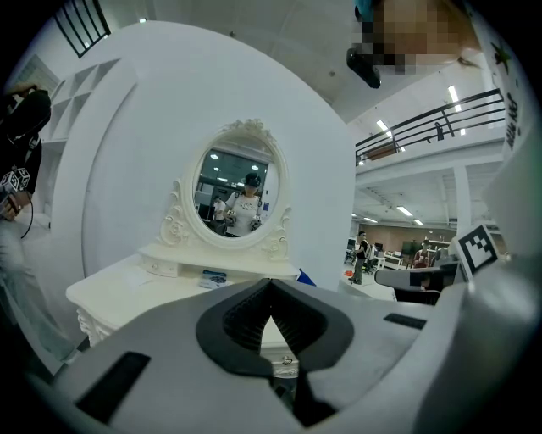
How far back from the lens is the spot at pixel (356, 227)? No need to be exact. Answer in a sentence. That's 474 cm.
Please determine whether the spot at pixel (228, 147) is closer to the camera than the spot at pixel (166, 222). no
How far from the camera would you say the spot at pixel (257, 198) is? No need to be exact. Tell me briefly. 69 cm or so.
